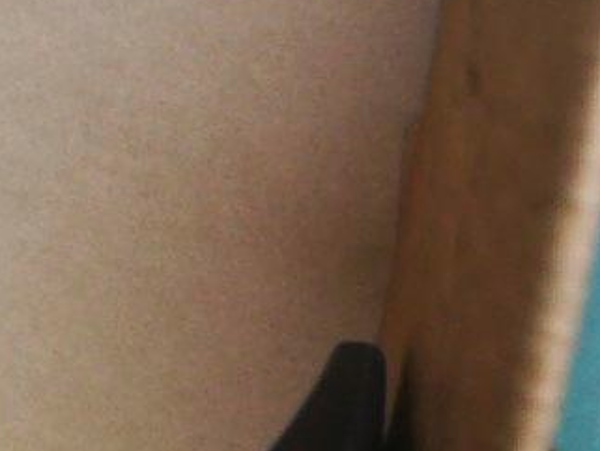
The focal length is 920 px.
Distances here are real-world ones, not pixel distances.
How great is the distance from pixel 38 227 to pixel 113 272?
0.014 meters

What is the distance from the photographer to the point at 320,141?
15.3 cm

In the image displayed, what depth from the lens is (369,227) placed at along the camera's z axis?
0.509ft

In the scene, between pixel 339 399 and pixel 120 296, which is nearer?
pixel 339 399

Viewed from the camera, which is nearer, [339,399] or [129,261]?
[339,399]

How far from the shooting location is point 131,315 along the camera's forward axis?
0.541 feet

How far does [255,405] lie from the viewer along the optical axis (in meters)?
0.166

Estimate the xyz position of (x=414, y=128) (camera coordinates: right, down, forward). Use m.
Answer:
(0.019, -0.016, 0.149)

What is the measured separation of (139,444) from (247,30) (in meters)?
0.076

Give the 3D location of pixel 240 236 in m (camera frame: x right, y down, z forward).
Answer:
(-0.010, 0.002, 0.159)

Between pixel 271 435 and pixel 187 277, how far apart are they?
0.032 metres

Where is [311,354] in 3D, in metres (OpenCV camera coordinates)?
(0.002, 0.022, 0.163)

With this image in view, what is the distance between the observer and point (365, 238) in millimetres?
156

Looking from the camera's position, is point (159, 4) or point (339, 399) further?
point (159, 4)

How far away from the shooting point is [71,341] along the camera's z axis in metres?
0.168

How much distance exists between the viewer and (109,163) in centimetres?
15.8

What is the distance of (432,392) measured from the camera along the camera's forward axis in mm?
97

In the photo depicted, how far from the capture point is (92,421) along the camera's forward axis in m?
0.171

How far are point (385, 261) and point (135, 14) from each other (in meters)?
0.058

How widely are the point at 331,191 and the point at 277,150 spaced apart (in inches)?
0.45
